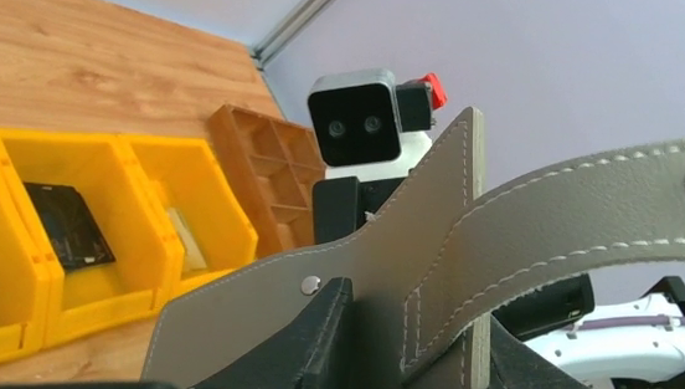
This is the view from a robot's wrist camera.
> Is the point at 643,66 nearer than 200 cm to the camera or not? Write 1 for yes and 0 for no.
1
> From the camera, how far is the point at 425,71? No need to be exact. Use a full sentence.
In this image, the depth of the point at 425,71 is roughly 95 cm.
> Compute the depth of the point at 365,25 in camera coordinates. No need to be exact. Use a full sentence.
Measured from the camera, the point at 365,25 is 101 cm away.
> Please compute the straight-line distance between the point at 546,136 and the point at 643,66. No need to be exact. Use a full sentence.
The point at 643,66 lies at a distance from the point at 546,136 of about 17 cm.
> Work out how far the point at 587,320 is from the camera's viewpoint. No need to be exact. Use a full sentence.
From the lens, the point at 587,320 is about 39 cm away.
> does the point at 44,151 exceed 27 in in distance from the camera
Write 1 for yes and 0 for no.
0
